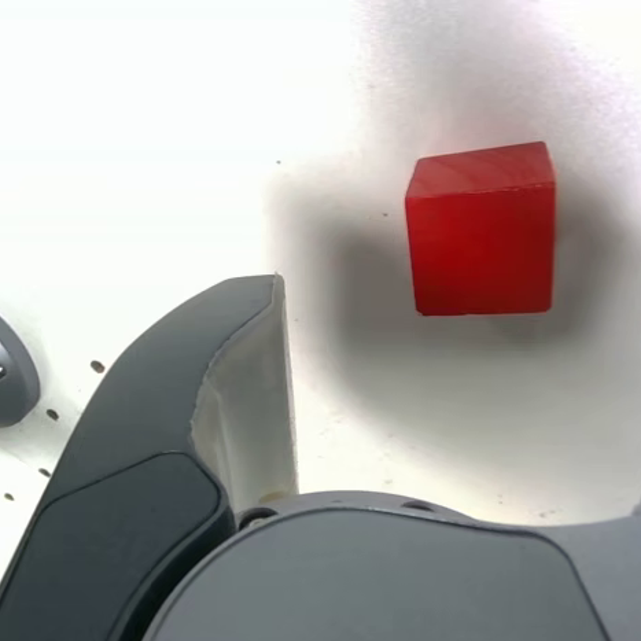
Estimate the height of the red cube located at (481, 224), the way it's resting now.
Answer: 40 mm.
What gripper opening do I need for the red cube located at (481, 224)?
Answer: 39 mm.
